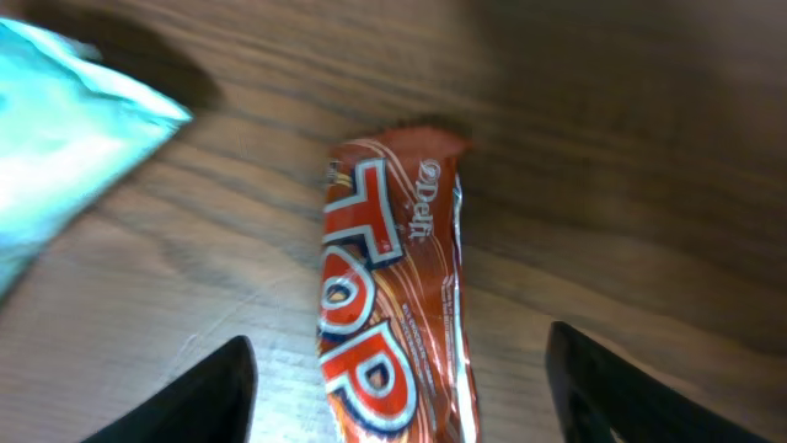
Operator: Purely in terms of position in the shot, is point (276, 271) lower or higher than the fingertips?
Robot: higher
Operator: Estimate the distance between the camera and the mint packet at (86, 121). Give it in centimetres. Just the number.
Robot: 11.3
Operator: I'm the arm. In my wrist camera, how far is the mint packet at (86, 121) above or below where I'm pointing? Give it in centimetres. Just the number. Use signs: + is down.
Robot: -5.0
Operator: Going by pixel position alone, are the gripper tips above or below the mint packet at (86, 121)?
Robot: below
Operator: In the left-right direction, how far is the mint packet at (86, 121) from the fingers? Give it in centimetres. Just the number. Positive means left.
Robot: +8.7
